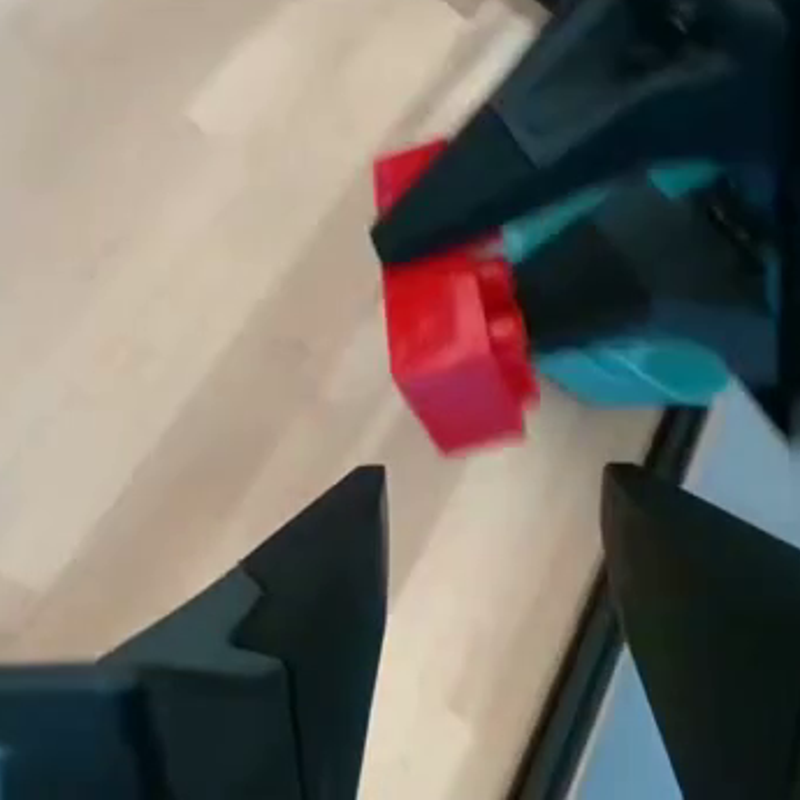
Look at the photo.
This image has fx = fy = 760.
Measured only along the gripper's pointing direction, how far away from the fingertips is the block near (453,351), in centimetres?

3.6 cm

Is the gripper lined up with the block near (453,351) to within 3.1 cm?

Yes

